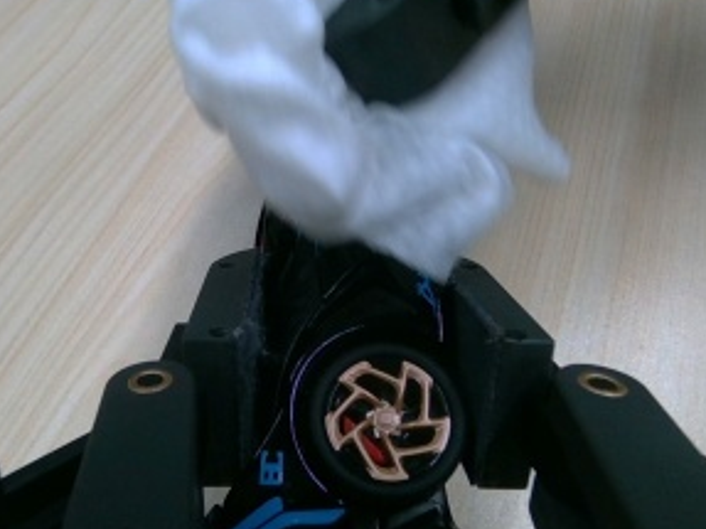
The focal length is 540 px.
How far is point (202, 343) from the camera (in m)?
0.07
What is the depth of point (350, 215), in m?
0.07
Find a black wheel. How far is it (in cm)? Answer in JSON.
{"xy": [380, 419], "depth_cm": 7.1}
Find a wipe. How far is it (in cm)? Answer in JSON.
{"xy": [380, 175], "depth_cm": 8.1}
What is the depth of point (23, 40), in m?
0.24
